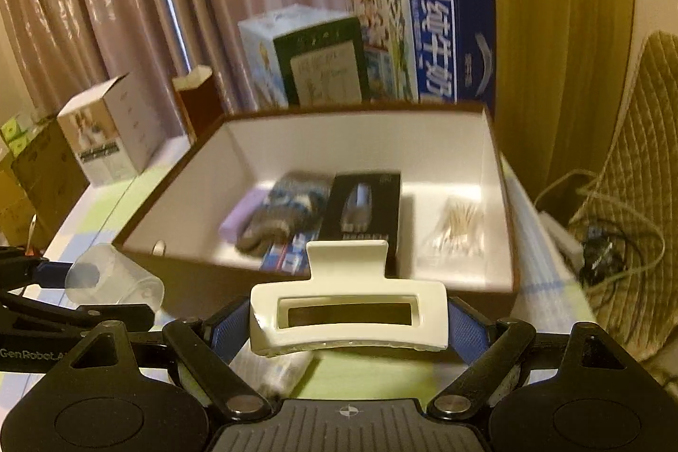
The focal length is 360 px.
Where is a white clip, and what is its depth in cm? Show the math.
Position in the image: (347, 283)
Edges: (250, 300), (446, 293)
Size in the image = √((446 - 250)² + (300 - 293)²) = 196 px
Actual size ≈ 7.7 cm
Distance = focal length × actual size / size in the image = 360 × 7.7 / 196 = 14.1 cm
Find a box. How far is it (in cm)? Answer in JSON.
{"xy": [429, 42], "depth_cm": 45.9}
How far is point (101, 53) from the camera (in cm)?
118.3
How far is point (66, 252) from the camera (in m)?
0.471
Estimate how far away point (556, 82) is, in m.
0.630
